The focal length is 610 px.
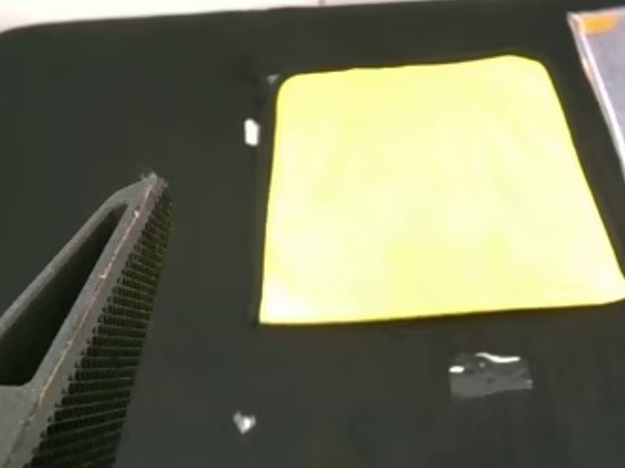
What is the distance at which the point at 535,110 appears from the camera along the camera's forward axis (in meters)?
0.59

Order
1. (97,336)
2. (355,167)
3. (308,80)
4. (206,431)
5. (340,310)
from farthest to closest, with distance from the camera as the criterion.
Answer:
1. (308,80)
2. (355,167)
3. (340,310)
4. (206,431)
5. (97,336)

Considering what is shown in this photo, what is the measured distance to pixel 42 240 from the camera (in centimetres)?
52.8

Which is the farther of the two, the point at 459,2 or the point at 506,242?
the point at 459,2

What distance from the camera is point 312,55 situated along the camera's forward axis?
654 mm

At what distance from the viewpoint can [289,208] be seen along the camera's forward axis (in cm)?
53.8

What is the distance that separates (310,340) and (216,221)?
14.2cm

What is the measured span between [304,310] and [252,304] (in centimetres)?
4.3

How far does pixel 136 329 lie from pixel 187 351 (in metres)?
0.37

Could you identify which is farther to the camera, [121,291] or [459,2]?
[459,2]

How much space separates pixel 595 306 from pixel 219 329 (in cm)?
29.9

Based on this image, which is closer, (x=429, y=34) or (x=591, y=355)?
(x=591, y=355)

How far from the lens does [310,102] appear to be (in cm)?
61.0

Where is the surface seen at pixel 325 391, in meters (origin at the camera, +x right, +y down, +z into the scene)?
(0.010, 0.115, 0.441)

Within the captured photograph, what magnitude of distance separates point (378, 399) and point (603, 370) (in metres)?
0.17

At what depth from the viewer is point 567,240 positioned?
510 mm

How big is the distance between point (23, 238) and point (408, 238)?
1.074 ft

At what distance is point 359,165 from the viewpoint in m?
0.56

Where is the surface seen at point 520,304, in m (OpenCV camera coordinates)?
(0.165, 0.056, 0.475)

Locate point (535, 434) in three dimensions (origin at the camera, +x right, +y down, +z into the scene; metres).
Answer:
(0.158, 0.142, 0.417)

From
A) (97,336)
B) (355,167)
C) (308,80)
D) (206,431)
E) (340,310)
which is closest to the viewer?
(97,336)

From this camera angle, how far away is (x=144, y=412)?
43.7 centimetres

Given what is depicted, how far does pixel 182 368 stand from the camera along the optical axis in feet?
1.49
